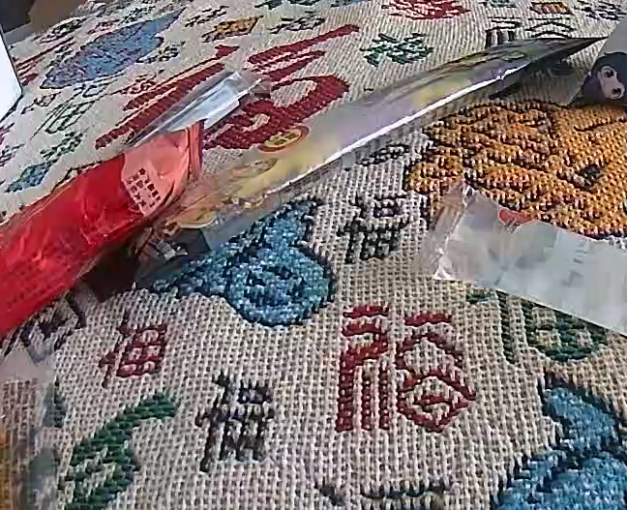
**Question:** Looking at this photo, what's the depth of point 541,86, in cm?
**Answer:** I'd say 23 cm.

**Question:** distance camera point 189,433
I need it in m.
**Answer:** I'd estimate 0.14 m.

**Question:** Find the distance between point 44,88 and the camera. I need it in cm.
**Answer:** 36 cm or so.

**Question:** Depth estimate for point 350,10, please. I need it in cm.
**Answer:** Depth: 33 cm.

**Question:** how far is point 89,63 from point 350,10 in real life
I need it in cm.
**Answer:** It comes to 18 cm.

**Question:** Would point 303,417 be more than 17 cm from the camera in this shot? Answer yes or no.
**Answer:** no

